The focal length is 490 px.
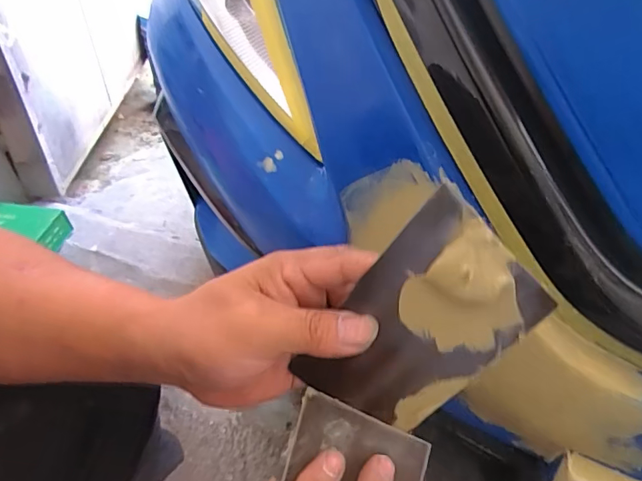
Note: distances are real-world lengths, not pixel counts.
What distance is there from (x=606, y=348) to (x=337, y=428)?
0.183 metres

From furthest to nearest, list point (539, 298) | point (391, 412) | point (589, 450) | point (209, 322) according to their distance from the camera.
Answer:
1. point (589, 450)
2. point (391, 412)
3. point (209, 322)
4. point (539, 298)

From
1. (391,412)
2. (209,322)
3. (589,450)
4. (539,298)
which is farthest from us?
(589,450)

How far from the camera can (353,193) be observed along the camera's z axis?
0.366 m

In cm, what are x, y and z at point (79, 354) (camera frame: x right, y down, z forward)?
(-13.3, 6.3, 27.7)

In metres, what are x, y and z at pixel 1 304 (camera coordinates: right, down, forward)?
(-0.183, 0.037, 0.290)

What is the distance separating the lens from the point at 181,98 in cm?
54.4

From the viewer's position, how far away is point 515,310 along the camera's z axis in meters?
0.217

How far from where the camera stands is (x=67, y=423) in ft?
1.166

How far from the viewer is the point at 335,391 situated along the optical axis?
0.889 feet

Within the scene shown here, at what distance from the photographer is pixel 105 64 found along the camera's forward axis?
1630 mm

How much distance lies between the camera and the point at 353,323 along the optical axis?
24.2cm

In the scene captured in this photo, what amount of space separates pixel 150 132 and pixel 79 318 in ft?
5.366

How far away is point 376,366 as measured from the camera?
258 mm

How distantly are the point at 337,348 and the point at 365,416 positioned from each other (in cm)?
5.7

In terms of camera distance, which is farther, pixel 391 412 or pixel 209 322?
pixel 391 412

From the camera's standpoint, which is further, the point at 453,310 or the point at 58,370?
the point at 58,370

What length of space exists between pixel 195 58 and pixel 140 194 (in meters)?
0.833

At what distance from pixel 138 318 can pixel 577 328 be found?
0.270m

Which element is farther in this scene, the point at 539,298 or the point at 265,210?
the point at 265,210

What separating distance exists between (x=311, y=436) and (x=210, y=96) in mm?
346

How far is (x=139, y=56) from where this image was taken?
1731mm

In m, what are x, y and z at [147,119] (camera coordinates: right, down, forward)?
(-0.642, -0.450, 1.857)
